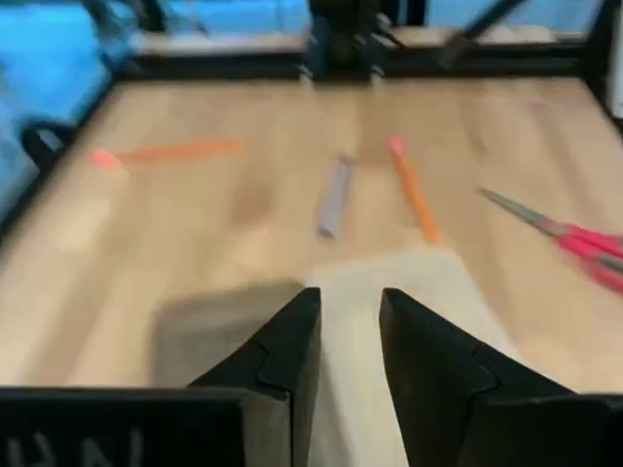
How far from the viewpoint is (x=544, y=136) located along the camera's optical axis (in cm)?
53.7

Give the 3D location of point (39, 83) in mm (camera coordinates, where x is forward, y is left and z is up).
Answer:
(2697, 1751, 965)

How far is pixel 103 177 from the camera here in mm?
540

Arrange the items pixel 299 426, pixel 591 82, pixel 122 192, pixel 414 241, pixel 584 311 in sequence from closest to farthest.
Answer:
pixel 299 426
pixel 584 311
pixel 414 241
pixel 122 192
pixel 591 82

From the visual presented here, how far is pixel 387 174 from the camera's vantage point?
507mm

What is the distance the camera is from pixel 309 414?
3.15 inches

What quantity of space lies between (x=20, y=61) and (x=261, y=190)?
3.382 metres

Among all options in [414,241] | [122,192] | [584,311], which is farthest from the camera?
[122,192]

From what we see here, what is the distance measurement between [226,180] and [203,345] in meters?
0.224

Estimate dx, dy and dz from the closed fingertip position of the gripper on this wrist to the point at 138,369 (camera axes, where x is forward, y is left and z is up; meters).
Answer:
(0.246, 0.158, -0.095)

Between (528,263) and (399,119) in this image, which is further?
(399,119)

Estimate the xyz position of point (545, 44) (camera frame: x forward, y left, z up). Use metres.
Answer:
(0.650, -0.365, 0.295)

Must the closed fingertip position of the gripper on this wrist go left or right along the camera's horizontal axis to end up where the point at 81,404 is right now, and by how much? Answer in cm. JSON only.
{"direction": "left", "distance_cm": 3.0}

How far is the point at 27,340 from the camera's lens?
0.383m

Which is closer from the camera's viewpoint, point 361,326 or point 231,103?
point 361,326

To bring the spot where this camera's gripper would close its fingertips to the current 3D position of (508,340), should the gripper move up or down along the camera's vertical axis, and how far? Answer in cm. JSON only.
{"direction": "down", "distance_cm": 7.0}

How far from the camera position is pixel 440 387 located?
0.217 ft

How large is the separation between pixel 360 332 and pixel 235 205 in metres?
0.214

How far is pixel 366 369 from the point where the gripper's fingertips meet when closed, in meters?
0.253

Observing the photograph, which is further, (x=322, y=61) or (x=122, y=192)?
(x=322, y=61)

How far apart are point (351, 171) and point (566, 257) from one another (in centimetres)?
24.9

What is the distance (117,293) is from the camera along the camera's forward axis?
41.2 centimetres

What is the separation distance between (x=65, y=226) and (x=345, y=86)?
17.17 inches

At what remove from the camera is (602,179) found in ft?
1.576

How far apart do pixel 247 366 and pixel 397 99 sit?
0.610 meters

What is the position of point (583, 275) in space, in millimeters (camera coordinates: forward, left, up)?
(392, -257, -40)

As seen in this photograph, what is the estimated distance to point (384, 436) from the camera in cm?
30.6
